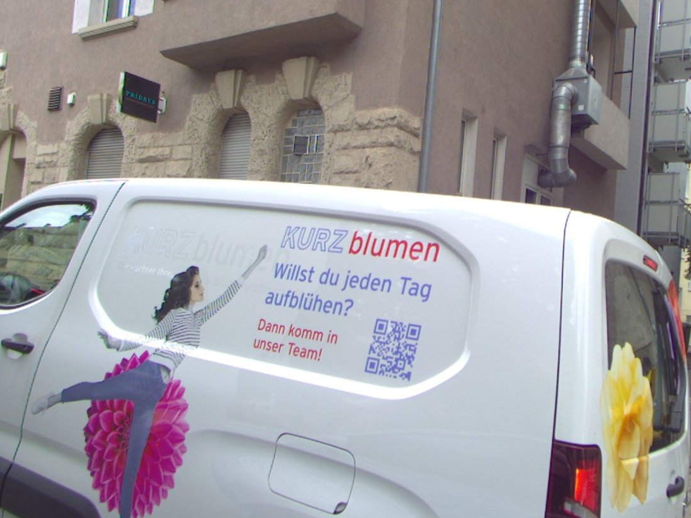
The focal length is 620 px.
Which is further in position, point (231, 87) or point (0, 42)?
point (0, 42)

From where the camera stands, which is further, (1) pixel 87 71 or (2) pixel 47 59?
(2) pixel 47 59

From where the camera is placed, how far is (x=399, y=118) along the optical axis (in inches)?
299

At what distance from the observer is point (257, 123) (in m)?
9.26

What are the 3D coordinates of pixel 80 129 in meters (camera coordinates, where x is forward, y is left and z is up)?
(12.44, 4.83, 2.31)

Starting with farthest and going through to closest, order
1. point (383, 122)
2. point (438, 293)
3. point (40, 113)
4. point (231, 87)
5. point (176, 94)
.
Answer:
point (40, 113) > point (176, 94) > point (231, 87) > point (383, 122) > point (438, 293)

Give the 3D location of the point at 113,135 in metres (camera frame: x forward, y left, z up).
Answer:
(12.14, 4.14, 2.17)

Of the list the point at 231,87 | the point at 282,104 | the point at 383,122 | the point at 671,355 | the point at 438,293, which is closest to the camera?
the point at 438,293

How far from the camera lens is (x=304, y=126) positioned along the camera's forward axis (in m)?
8.91

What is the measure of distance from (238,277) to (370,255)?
601mm

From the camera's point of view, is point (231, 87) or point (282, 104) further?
point (231, 87)

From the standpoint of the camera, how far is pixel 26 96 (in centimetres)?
1387

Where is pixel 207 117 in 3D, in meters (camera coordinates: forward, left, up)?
(10.08, 2.07, 2.10)

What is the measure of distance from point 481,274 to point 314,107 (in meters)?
7.70

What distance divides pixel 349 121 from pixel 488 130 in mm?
2487

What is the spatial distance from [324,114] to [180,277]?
6.50 meters

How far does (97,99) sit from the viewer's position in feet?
39.0

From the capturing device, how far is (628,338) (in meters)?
1.64

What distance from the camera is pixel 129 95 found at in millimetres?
10302

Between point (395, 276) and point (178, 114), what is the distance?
956 centimetres

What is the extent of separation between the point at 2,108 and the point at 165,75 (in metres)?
5.20

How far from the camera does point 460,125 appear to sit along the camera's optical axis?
28.4 ft

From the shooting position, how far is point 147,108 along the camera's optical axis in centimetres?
1055
